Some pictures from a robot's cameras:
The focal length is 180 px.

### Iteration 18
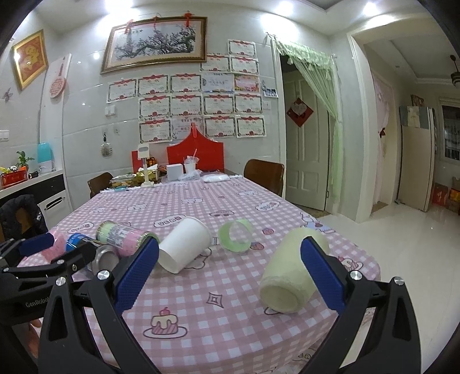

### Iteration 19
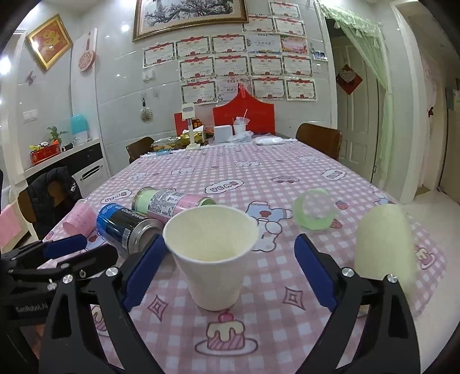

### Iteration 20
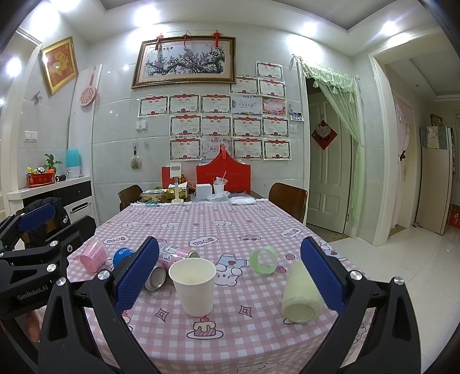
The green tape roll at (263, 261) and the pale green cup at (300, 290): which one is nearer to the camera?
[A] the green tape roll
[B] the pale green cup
[B] the pale green cup

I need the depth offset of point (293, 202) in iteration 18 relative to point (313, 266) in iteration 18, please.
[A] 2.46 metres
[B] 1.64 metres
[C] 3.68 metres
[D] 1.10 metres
[A] 2.46 metres

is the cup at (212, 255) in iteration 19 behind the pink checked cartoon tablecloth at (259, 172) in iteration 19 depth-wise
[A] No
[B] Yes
[A] No

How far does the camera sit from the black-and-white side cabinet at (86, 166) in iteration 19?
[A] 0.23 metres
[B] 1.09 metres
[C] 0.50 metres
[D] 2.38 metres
[B] 1.09 metres

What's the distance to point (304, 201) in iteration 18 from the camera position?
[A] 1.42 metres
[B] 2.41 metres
[B] 2.41 metres

